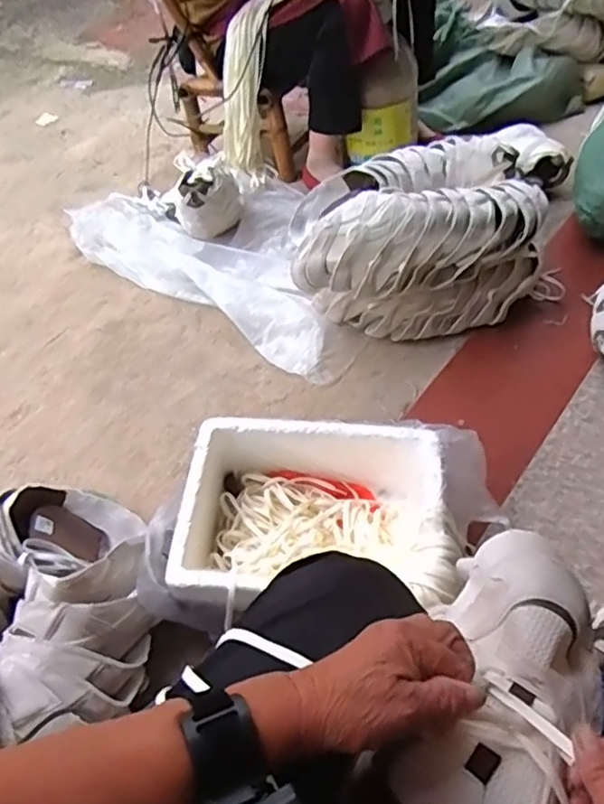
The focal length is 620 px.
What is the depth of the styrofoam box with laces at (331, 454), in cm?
86.7
